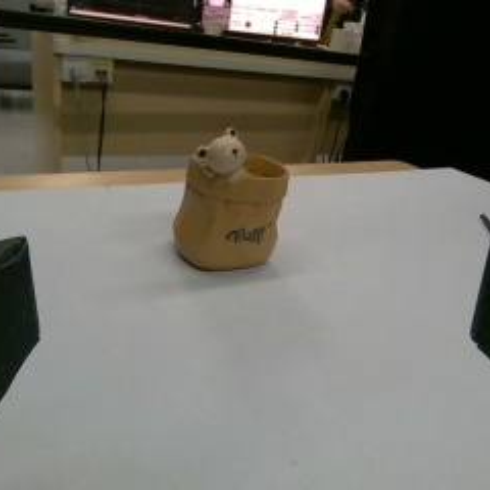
[request] Would you say the white desk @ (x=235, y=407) or the tan pot is farther from the camera?
[reply] the tan pot
[request] From this photo, how wide is the tan pot?
[reply] ~7.5 centimetres
